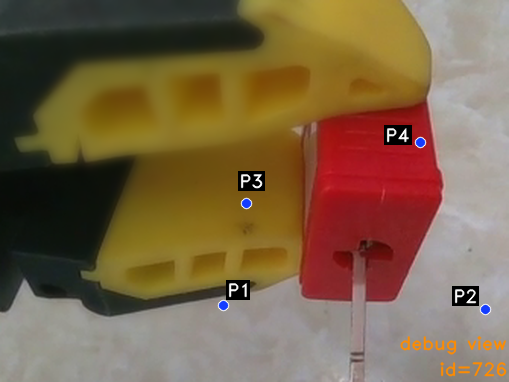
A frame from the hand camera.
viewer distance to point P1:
34.8 centimetres
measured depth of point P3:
13.1 centimetres
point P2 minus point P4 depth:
17.5 centimetres
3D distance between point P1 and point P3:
22.7 centimetres
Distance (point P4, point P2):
20.4 centimetres
